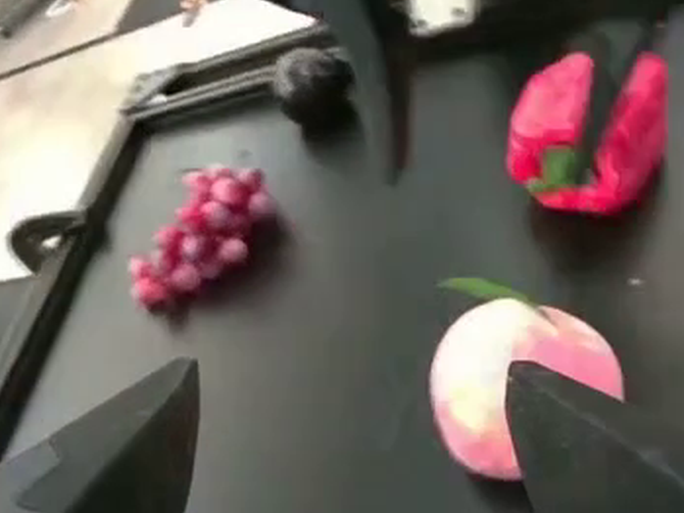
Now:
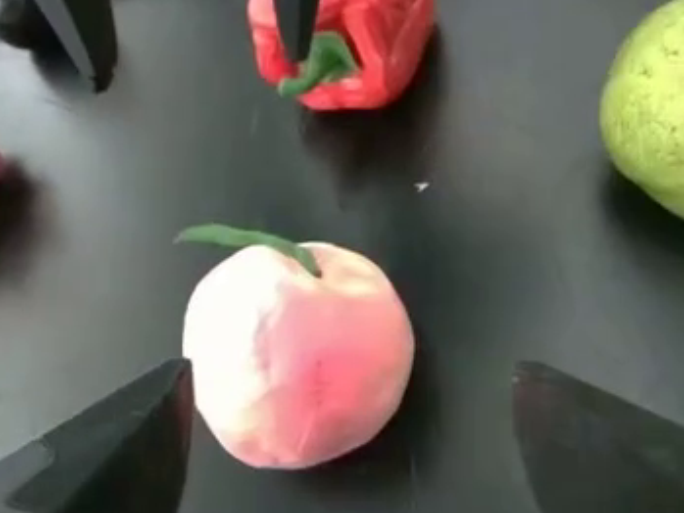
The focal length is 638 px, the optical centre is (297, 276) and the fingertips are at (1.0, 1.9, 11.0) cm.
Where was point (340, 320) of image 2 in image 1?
[574, 364]
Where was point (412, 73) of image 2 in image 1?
[637, 191]
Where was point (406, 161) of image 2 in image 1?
[622, 260]
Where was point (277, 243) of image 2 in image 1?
[524, 300]
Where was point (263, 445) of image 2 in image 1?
[492, 447]
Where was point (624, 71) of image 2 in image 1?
out of view
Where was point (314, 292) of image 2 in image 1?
[558, 338]
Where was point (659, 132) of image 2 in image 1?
out of view
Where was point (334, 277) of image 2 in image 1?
[568, 332]
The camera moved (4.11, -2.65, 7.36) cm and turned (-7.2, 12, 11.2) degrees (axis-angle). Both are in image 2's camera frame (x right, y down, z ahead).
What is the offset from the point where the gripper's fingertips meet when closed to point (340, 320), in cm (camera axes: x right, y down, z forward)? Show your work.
Match in image 1: (574, 364)
Lens distortion: small
With the camera's turn undone = (574, 364) rotated by (7.2, -12, -11.2) degrees = (429, 241)
Parallax in x = 429 − 340 = 89 px
Pixels from centre = 429 − 297 = 132 px
Depth = (focal length × move right − pixels from centre × move ahead) ÷ parallax = (638 × 4.11 − 132 × 7.36) ÷ 89 = (2622.18 − 971.52) ÷ 89 = 1650.66 ÷ 89 = 18.5 cm
Right of the camera = (x − centre x) × depth ÷ focal length = (340 − 297) × 18.5 ÷ 638 = 1.2 cm
Down from the camera = (y − centre y) × depth ÷ focal length = (320 − 276) × 18.5 ÷ 638 = 1.3 cm
Offset = (right, down, depth) − fingertips = (1.2, 1.3, 18.5) − (1.0, 1.9, 11.0) = (0.2, -0.6, 7.5) cm
Between the fingers? no
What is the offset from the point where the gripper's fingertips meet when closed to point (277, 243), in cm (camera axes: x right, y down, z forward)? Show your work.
Match in image 1: (524, 300)
Lens distortion: small
With the camera's turn undone = (524, 300) rotated by (7.2, -12, -11.2) degrees = (376, 191)
Parallax in x = 376 − 277 = 99 px
Pixels from centre = 376 − 297 = 79 px
Depth = (focal length × move right − pixels from centre × move ahead) ÷ parallax = (638 × 4.11 − 79 × 7.36) ÷ 99 = (2622.18 − 581.44) ÷ 99 = 2040.74 ÷ 99 = 20.6 cm
Right of the camera = (x − centre x) × depth ÷ focal length = (277 − 297) × 20.6 ÷ 638 = -0.6 cm
Down from the camera = (y − centre y) × depth ÷ focal length = (243 − 276) × 20.6 ÷ 638 = -1.1 cm
Offset = (right, down, depth) − fingertips = (-0.6, -1.1, 20.6) − (1.0, 1.9, 11.0) = (-1.6, -3.0, 9.6) cm
Between the fingers? no
